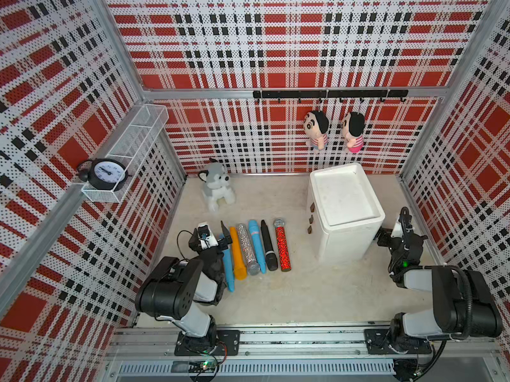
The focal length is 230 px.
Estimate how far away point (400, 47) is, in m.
0.810
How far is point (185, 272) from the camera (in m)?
0.507
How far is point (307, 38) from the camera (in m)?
0.788
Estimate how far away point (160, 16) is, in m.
0.738
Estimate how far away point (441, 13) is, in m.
0.739
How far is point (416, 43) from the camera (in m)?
0.800
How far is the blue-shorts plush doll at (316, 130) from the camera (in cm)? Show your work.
Opposite edges: (316, 109), (316, 151)
Physical span ≈ 16.6 cm
Apparent span = 151 − 109 = 42 px
Depth = focal length × physical span ÷ apparent span = 230 × 16.6 ÷ 42 = 90.9 cm
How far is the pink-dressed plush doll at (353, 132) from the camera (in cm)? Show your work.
Opposite edges: (353, 111), (353, 152)
Physical span ≈ 16.9 cm
Apparent span = 152 − 111 = 41 px
Depth = focal length × physical span ÷ apparent span = 230 × 16.9 ÷ 41 = 94.8 cm
